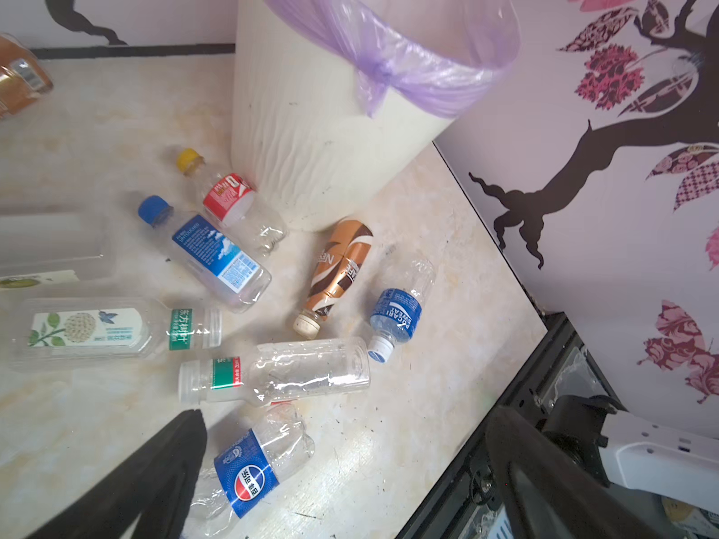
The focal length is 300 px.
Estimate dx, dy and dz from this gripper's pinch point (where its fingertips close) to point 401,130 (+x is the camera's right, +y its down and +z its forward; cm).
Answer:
(4.2, -16.1, 16.4)

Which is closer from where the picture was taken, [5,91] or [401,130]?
[401,130]

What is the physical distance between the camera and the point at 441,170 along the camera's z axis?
0.655 m

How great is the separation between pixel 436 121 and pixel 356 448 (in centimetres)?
36.5

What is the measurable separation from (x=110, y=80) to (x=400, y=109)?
1.375 feet

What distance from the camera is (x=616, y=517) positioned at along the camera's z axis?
0.207 ft

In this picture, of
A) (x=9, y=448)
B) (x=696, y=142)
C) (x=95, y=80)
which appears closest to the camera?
(x=9, y=448)

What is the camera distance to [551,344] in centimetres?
63.3

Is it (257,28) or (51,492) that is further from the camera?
(51,492)

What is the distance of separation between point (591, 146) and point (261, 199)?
0.565 metres

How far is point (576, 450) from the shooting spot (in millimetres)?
381

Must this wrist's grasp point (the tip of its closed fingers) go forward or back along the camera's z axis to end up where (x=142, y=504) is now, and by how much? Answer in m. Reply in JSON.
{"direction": "back", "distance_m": 0.027}

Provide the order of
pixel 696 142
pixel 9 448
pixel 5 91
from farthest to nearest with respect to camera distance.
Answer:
pixel 696 142, pixel 5 91, pixel 9 448

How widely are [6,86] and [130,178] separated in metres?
0.129

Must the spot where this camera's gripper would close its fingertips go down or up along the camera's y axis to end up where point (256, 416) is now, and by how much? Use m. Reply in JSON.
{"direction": "down", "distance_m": 0.112}

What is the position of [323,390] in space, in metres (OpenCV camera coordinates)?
(-0.041, 0.124, 0.335)

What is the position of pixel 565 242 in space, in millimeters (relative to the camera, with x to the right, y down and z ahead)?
(415, -52, 632)

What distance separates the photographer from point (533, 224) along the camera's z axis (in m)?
0.662

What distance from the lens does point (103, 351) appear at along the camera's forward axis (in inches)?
10.09

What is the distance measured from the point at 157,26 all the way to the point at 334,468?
2.121ft

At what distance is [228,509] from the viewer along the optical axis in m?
0.273

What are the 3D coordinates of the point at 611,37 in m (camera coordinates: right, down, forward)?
(0.385, -0.334, 0.467)

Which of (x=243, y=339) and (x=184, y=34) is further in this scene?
(x=184, y=34)

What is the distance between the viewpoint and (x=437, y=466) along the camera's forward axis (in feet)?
1.439

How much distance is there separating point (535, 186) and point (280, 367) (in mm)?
597

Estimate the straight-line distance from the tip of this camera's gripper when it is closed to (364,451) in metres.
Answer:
0.345

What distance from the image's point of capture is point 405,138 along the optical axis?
0.275 m
